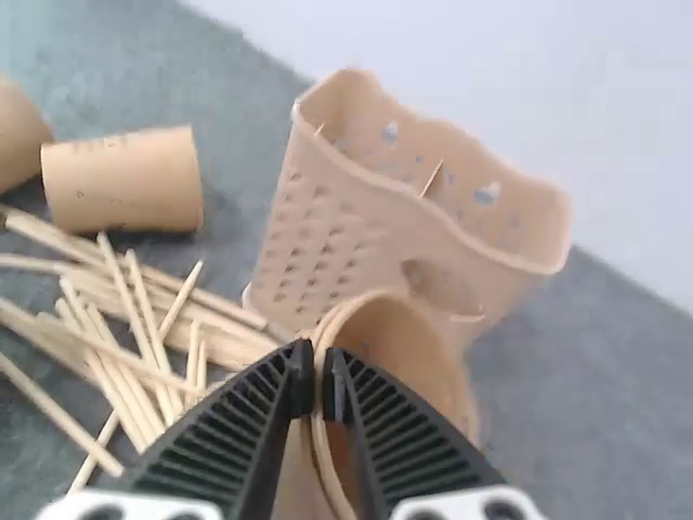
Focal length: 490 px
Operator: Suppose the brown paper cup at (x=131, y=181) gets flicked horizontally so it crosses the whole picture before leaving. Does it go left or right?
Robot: Right.
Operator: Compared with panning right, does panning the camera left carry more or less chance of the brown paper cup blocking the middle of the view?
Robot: More.
